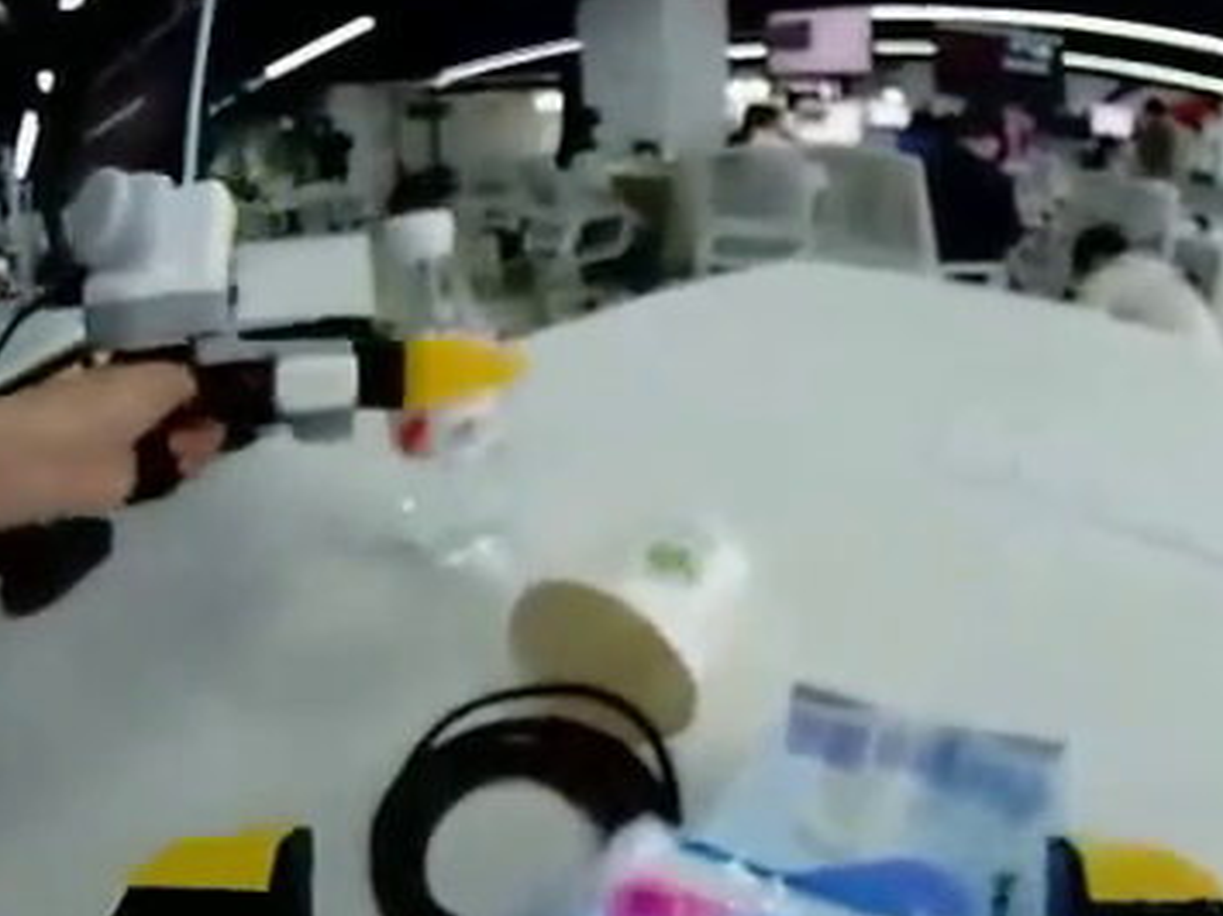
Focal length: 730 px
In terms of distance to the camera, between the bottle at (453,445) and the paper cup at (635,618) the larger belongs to the bottle.
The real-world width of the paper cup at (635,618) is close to 6.1 cm.
